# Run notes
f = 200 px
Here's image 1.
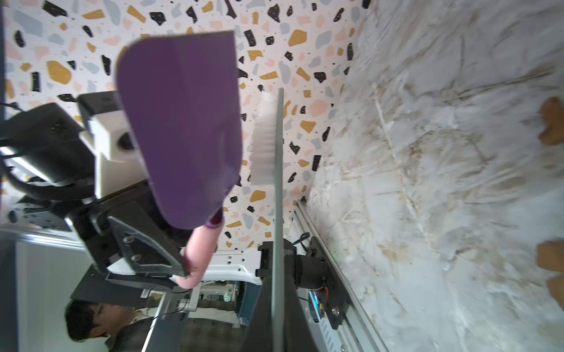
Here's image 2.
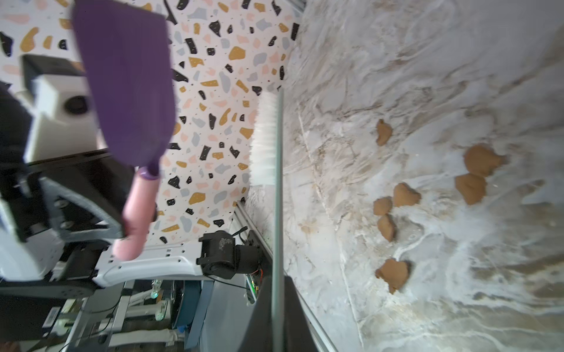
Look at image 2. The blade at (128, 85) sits 10.6cm from the camera.
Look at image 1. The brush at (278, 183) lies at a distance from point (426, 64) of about 34.7cm.
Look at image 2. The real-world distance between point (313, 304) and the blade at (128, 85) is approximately 35.8cm.
